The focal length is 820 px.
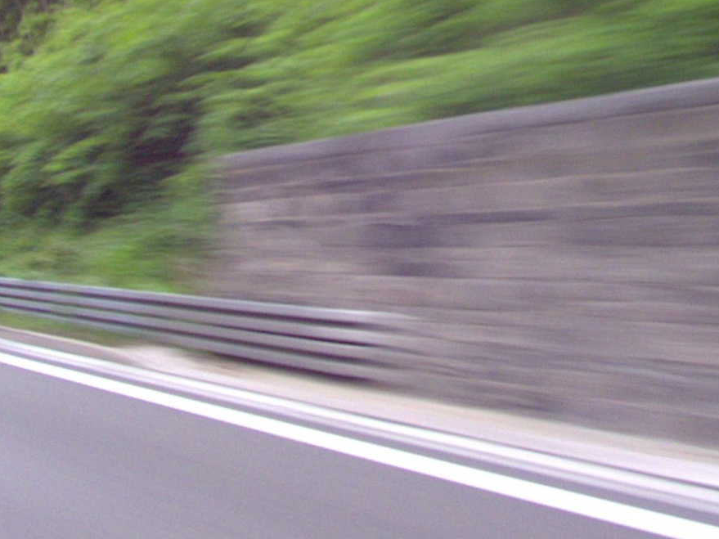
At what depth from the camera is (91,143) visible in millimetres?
19244

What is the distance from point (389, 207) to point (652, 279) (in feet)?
9.41

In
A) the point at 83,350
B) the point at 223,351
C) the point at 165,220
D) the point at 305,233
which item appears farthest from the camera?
the point at 165,220

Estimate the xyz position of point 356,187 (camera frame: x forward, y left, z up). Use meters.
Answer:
(8.46, 0.02, 0.83)

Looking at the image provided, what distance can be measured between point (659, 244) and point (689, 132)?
0.82 m

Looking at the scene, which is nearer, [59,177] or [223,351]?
[223,351]

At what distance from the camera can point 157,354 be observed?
36.1 ft

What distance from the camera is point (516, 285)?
6.81 meters

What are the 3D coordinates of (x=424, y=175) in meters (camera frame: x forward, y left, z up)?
(7.65, -0.62, 0.86)

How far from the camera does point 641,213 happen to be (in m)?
6.10

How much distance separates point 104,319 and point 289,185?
499cm

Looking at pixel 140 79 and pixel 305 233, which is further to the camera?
pixel 140 79

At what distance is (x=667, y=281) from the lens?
5.80 m

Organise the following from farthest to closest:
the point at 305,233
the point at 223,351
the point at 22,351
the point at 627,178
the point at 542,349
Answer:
the point at 22,351 → the point at 223,351 → the point at 305,233 → the point at 542,349 → the point at 627,178

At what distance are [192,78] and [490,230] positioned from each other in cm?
1136

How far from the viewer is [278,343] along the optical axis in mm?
9117

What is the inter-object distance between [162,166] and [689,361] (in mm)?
13525

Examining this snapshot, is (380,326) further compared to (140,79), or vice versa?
(140,79)

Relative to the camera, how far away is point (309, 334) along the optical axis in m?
8.76

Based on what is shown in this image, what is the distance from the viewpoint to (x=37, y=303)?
16.3m

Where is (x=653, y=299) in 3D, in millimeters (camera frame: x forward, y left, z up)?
(5967, -2195, -218)

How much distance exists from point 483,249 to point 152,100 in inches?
469

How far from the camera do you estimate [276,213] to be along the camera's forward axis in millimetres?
9552
